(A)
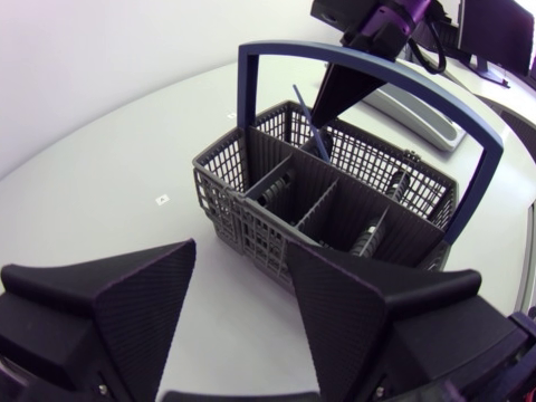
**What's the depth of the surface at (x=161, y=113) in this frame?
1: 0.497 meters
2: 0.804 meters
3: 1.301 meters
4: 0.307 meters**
1

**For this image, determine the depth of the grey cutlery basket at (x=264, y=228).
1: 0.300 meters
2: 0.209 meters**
2

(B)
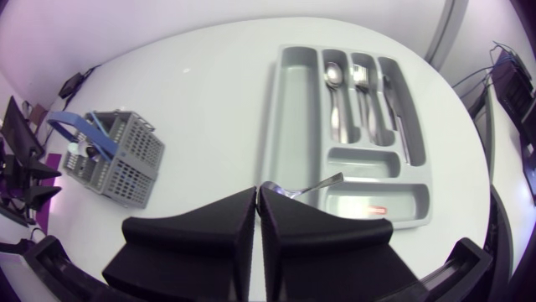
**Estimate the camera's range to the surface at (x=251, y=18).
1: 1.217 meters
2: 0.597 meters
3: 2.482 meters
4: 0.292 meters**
2

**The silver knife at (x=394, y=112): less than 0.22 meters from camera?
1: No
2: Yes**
1

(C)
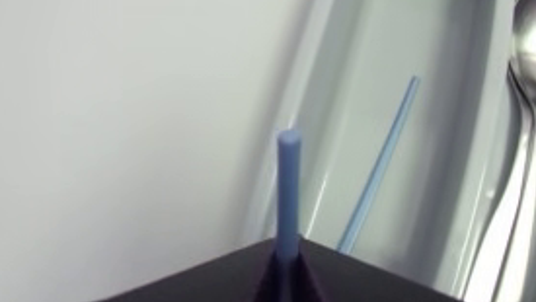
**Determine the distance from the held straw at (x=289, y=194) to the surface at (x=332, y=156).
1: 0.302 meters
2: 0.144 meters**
2

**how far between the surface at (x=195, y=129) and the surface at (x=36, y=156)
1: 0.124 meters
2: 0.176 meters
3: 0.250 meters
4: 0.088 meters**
1

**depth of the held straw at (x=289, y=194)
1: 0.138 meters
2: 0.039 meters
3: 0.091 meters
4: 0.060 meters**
3

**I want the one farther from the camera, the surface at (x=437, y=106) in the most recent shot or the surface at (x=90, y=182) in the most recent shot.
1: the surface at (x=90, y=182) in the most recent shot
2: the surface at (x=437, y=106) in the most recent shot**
1

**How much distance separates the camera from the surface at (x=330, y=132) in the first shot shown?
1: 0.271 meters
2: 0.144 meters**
1

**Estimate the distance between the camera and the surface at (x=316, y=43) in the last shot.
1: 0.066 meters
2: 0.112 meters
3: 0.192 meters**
3

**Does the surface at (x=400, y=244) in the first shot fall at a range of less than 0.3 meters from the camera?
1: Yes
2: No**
1

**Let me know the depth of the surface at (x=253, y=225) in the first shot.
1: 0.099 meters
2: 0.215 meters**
2

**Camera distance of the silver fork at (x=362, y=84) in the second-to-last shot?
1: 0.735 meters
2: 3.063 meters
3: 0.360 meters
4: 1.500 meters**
3

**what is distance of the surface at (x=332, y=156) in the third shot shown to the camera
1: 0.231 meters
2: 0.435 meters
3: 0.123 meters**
1

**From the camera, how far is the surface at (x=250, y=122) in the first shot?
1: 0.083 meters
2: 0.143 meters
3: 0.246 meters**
3

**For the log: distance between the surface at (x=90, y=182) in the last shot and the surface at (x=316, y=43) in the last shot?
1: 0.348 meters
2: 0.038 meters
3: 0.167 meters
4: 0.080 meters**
3

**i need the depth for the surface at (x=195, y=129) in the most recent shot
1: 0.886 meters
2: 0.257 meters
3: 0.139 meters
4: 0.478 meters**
2

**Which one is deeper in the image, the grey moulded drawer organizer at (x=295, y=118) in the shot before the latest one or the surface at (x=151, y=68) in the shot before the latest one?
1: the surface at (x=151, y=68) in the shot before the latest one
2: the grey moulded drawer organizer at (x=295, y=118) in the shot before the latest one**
1

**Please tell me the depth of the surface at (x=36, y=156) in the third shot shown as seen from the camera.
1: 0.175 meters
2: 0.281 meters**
2

